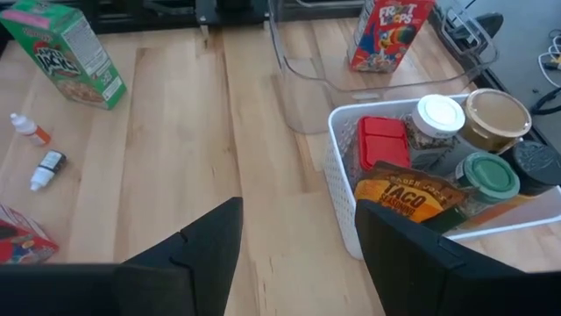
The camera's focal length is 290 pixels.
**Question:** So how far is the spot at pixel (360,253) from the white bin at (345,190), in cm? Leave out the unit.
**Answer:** 7.1

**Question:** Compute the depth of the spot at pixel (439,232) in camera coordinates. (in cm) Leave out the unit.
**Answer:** 26.6

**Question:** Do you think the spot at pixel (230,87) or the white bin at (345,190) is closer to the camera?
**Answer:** white bin at (345,190)

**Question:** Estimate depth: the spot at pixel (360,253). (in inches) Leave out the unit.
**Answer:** 11.1

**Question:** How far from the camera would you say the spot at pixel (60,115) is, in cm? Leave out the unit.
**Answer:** 37.8

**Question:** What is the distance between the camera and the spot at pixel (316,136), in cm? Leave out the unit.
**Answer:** 38.0

